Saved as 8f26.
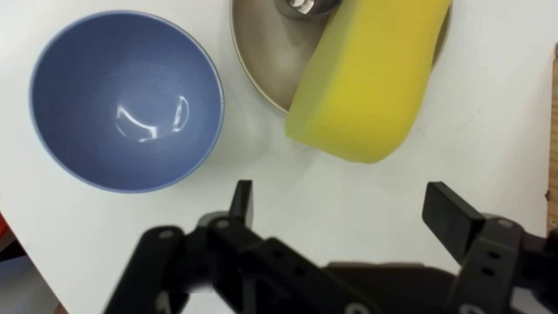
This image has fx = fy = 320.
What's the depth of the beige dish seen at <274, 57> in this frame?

Approx. 13.8 in.

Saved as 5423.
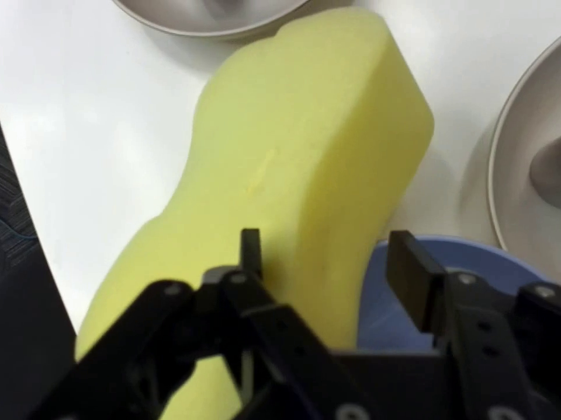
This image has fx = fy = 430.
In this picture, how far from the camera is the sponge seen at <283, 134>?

Approx. 7.6 in.

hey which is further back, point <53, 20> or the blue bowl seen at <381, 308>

Point <53, 20>.

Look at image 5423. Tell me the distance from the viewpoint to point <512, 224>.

Approx. 11.2 in.

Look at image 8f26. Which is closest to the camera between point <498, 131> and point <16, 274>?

Point <498, 131>.

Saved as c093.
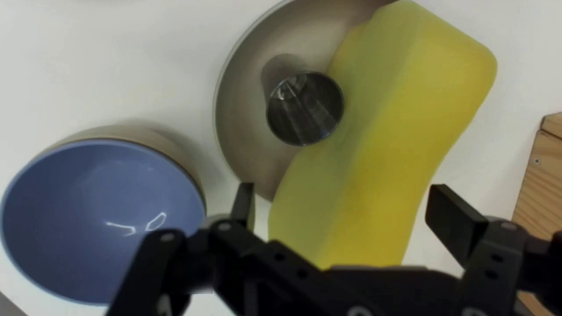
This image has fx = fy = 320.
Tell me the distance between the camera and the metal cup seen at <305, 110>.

Approx. 10.3 in.

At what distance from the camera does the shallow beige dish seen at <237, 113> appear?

Approx. 12.4 in.

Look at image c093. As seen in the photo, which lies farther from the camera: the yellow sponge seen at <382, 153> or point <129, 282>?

The yellow sponge seen at <382, 153>.

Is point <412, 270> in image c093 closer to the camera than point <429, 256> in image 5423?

Yes.

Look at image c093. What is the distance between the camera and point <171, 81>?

Approx. 11.9 in.

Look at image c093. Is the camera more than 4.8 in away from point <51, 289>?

Yes.

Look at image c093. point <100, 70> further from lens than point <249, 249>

Yes.

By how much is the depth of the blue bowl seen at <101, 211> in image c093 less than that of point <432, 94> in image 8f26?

2.8 in.

